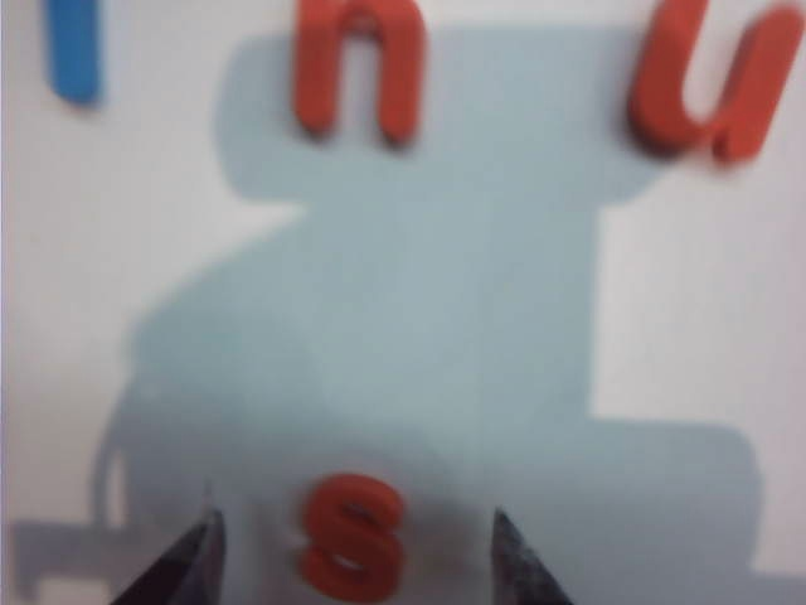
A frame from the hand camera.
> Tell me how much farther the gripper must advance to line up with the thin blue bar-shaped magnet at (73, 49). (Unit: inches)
2
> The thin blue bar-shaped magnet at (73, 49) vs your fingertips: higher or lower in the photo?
higher
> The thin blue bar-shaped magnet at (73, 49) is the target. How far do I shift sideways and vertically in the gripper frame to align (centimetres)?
5 left, 7 up
